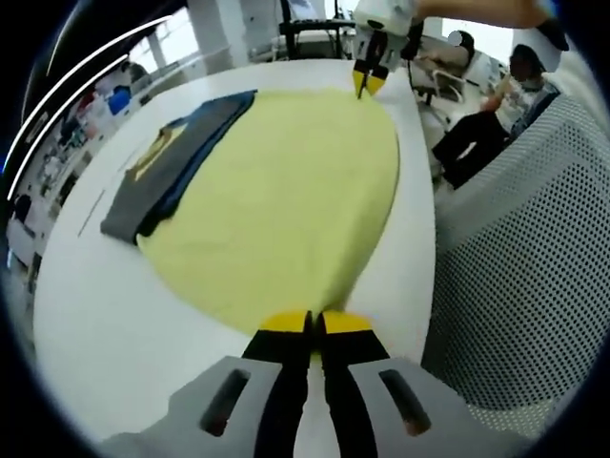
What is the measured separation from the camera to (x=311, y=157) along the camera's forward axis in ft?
0.66

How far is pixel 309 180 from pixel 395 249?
96 millimetres

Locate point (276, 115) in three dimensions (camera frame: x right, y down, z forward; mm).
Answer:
(-53, -156, 258)

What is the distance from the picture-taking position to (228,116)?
0.27m

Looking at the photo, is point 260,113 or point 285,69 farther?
point 285,69

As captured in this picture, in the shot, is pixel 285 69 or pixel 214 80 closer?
pixel 285 69

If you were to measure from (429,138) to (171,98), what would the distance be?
1.74 meters

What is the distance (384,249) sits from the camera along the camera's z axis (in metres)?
0.14

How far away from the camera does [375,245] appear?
14.6cm

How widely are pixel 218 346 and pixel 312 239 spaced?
0.11 m

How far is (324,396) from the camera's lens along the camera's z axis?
93 millimetres

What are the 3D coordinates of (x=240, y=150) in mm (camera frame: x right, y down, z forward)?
(-88, -89, 220)

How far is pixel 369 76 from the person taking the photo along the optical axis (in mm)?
248

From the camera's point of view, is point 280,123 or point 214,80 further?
point 214,80

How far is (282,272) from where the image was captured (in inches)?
5.42

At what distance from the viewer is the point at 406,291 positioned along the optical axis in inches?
4.95

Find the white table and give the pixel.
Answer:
(105, 324)

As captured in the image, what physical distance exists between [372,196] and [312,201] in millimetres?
51

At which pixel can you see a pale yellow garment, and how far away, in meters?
(286, 200), 0.172 meters
